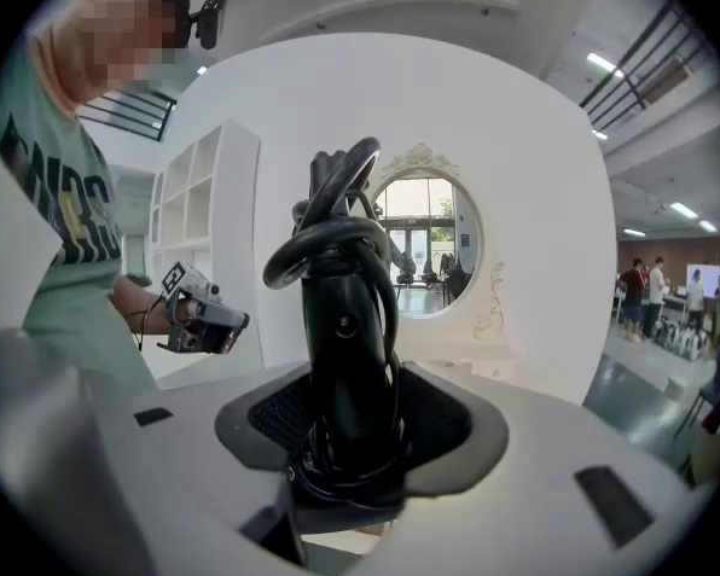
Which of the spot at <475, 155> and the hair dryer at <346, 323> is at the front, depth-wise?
the hair dryer at <346, 323>
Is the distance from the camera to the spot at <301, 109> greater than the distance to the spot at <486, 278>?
yes
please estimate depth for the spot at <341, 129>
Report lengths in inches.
25.7 in
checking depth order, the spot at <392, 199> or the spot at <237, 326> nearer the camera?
the spot at <237, 326>
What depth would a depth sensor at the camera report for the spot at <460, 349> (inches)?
25.3 in
